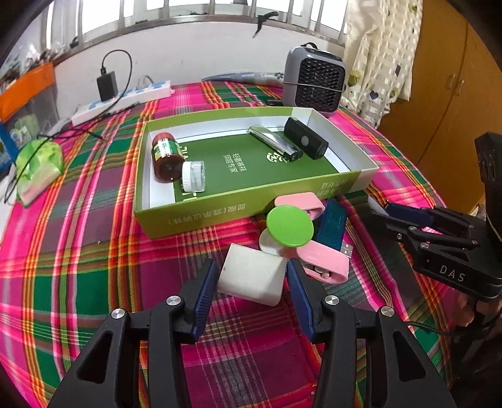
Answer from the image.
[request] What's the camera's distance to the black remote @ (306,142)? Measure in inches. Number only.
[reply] 8.7
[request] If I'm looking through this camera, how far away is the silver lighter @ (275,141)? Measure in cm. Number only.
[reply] 22.1
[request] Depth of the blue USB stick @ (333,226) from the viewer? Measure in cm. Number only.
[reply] 14.9
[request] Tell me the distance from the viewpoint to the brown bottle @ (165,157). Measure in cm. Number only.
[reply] 15.4
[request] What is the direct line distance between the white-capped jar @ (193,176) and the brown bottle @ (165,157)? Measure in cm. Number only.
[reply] 3.3
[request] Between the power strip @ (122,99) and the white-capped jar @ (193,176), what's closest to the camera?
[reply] white-capped jar
